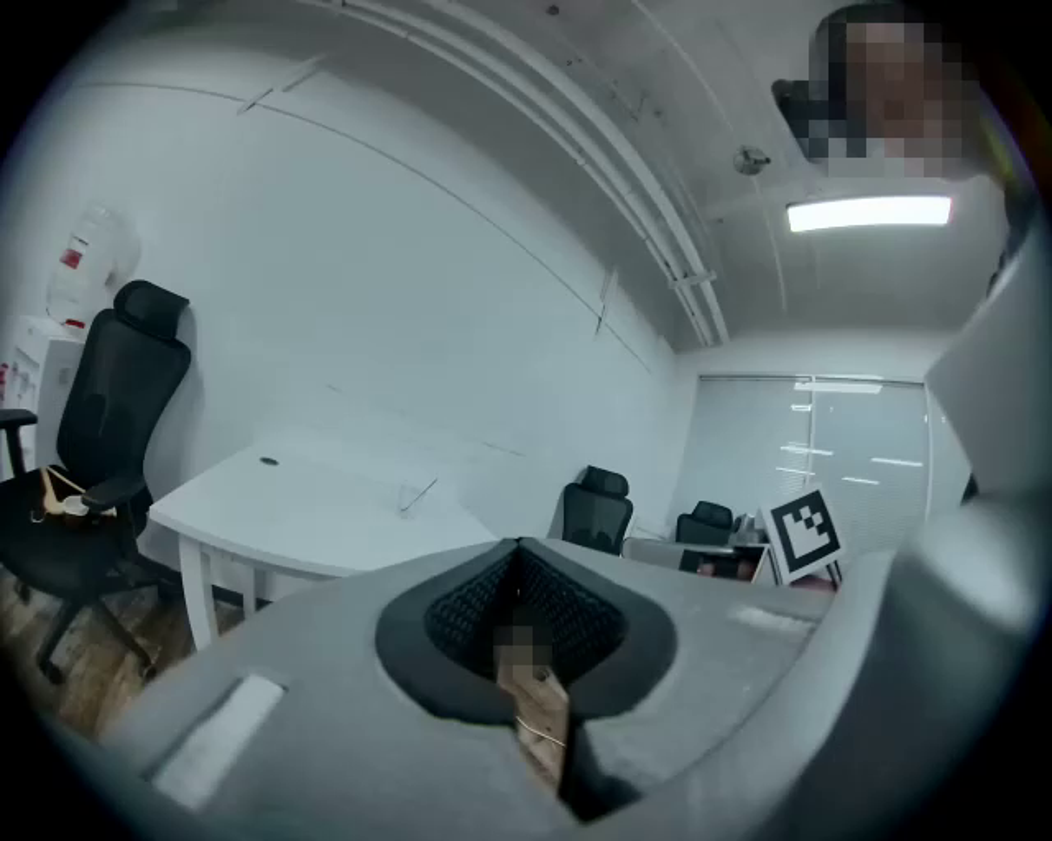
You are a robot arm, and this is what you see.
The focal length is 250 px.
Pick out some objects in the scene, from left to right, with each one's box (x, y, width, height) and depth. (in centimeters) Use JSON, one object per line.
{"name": "black office chair", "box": [562, 466, 71, 89], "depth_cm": 154.0}
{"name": "black office chair", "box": [676, 501, 57, 44], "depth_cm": 167.7}

